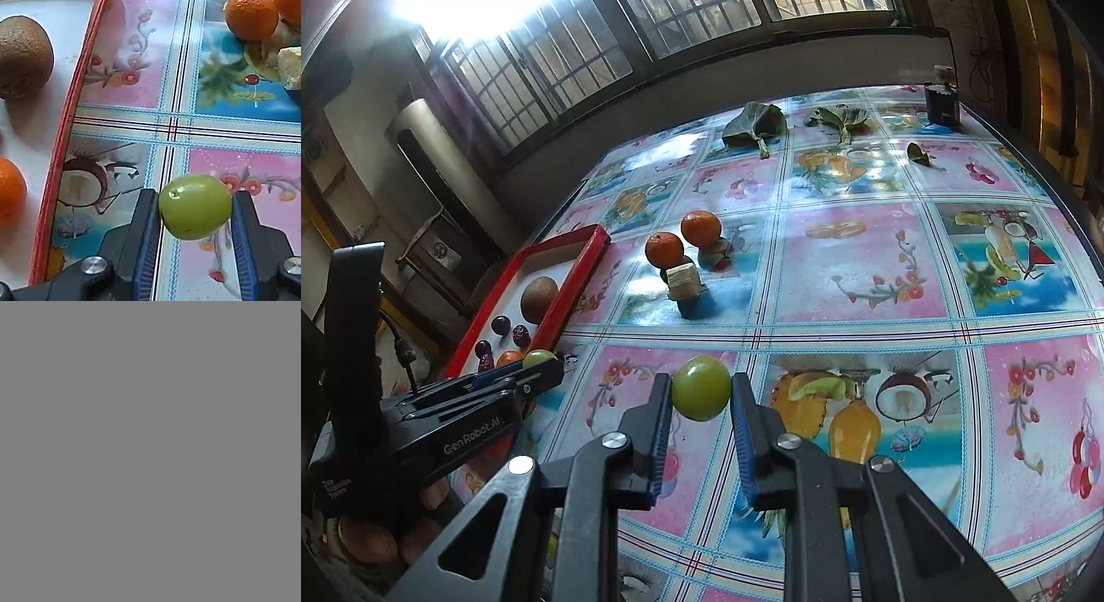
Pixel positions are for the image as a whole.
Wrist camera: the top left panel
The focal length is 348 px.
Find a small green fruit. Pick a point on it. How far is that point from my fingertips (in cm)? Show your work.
Where the fingertips would meet: at (195, 201), depth: about 13.1 cm
Small green fruit: at (194, 206), depth: about 11.2 cm
Forward = object depth - fingertip depth = 11.2 - 13.1 = -1.9 cm
Right of the fingertips: about 0.0 cm
Down from the fingertips: about -0.3 cm
Distance = sqrt(forward^2 + right^2 + down^2) = sqrt((-1.9)^2 + 0.0^2 + (-0.3)^2) = 1.9 cm
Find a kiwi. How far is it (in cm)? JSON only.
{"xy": [18, 57], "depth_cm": 17.9}
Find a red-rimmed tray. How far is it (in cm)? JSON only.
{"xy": [82, 57], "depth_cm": 19.0}
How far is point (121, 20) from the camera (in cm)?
25.1
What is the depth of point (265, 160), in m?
0.191
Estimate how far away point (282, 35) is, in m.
0.247
